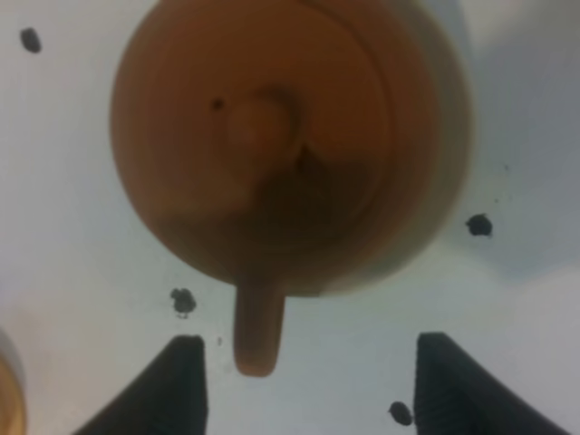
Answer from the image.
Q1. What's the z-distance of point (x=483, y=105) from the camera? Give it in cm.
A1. approximately 18.6 centimeters

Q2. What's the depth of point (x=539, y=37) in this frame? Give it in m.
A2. approximately 0.181 meters

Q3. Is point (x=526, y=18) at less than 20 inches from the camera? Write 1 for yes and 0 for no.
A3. 1

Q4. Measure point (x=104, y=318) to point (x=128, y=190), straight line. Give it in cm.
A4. approximately 5.1 centimeters

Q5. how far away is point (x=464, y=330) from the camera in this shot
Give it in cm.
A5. approximately 19.8 centimeters

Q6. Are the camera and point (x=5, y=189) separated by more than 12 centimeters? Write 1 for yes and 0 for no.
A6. 1

